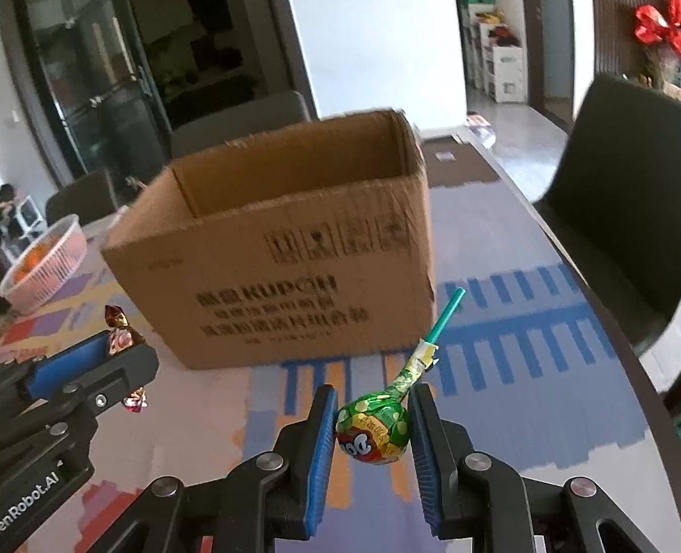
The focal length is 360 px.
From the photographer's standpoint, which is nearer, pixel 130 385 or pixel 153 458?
pixel 130 385

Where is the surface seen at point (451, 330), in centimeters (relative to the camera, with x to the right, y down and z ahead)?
(9.2, 4.5, 28.4)

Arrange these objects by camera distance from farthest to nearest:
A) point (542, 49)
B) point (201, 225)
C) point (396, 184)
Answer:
point (542, 49)
point (201, 225)
point (396, 184)

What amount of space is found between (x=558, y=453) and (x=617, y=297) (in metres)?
0.503

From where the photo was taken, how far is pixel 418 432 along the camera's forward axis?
87mm

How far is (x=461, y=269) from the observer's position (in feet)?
1.094

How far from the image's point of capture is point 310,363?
29.3 cm

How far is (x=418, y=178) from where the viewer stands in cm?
17.7

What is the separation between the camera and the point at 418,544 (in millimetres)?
167

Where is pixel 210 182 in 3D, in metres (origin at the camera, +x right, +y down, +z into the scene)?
(-0.132, -0.096, 0.335)

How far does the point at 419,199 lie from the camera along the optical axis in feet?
0.606

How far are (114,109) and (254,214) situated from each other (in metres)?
1.840

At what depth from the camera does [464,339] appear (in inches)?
10.77

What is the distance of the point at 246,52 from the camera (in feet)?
4.537

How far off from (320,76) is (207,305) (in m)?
1.264

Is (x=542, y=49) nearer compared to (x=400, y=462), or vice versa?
(x=400, y=462)

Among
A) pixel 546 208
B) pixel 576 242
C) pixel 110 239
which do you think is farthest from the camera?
pixel 546 208

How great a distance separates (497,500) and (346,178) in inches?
12.11

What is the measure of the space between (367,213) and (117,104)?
1861 mm

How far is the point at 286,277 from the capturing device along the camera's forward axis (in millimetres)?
224

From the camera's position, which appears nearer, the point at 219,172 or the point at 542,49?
the point at 219,172

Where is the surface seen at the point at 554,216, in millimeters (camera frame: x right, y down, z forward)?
(490, -148, 709)

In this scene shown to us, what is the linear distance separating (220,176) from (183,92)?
3.551 metres
